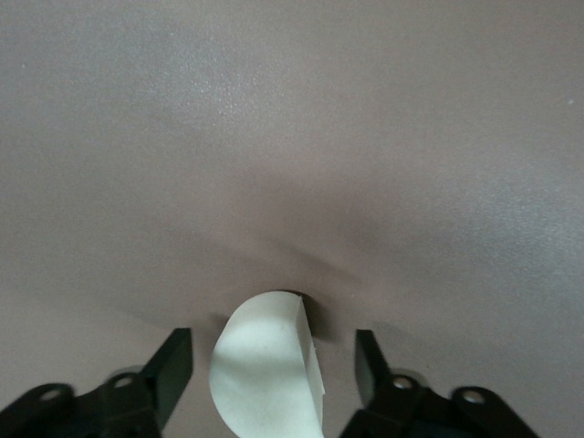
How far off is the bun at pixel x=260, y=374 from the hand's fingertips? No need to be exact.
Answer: about 3cm
